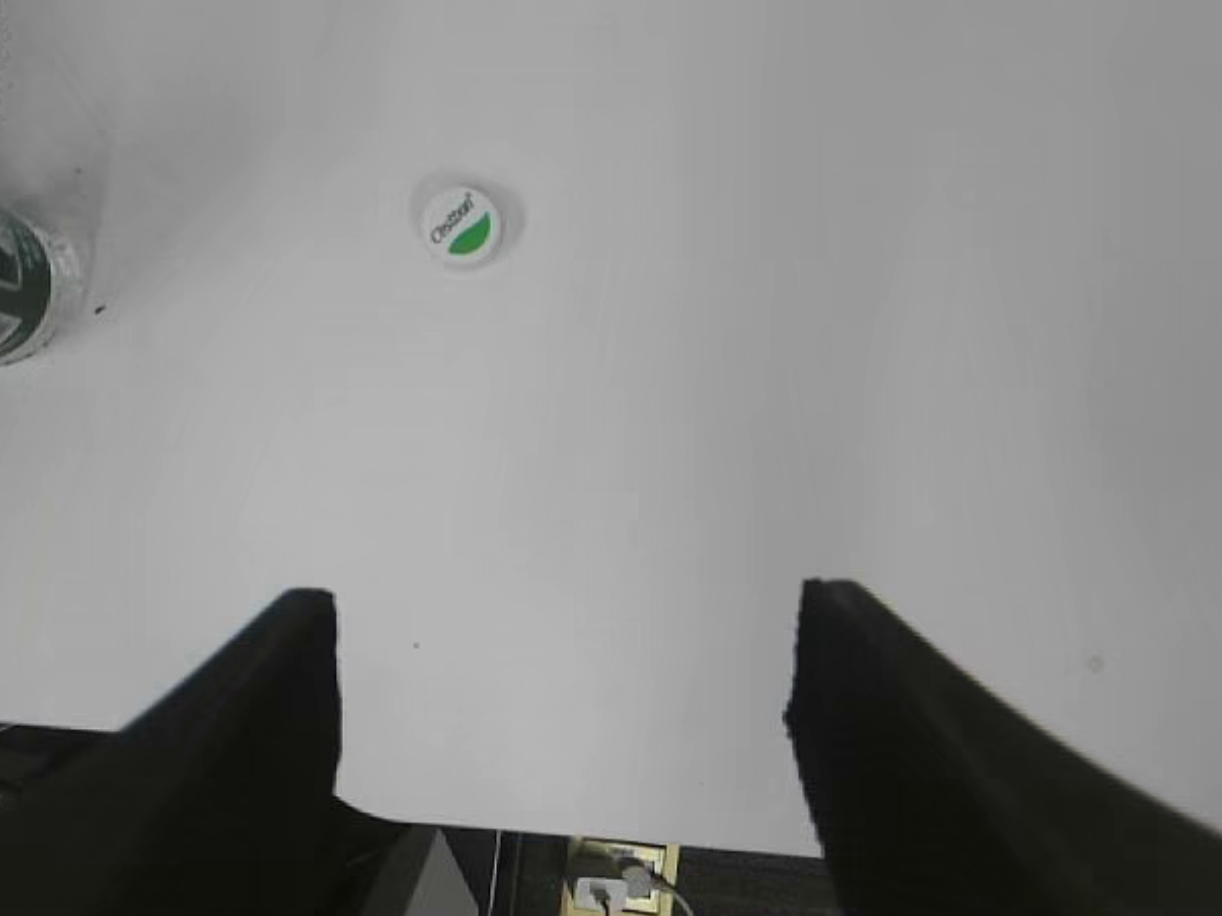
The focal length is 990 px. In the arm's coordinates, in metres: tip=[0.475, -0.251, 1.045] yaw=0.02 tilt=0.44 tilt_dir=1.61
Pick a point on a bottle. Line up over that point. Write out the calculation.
Bottle: pixel (3, 278)
Where the gripper would land: (565, 522)
Gap right in the picture ≈ -0.182 m
Gap up in the picture ≈ 0.086 m
Picture right, in the arm's axes = (cos(yaw), sin(yaw)) = (cos(0.02), sin(0.02)) = (1.000, 0.020)
Picture up, in the arm's axes = (-sin(yaw), cos(yaw)) = (-0.020, 1.000)
Move = gap right × picture right + gap up × picture up = -0.182 × (1.000, 0.020) + 0.086 × (-0.020, 1.000) = (-0.184, 0.082) m
New position = tip + move = (0.475, -0.251) + (-0.184, 0.082) = (0.291, -0.169) m
Length of the move = √((-0.184)² + 0.082²) = 0.201 m
Lined up already (within 0.02 m)? 0.201 ≥ 0.02, so no
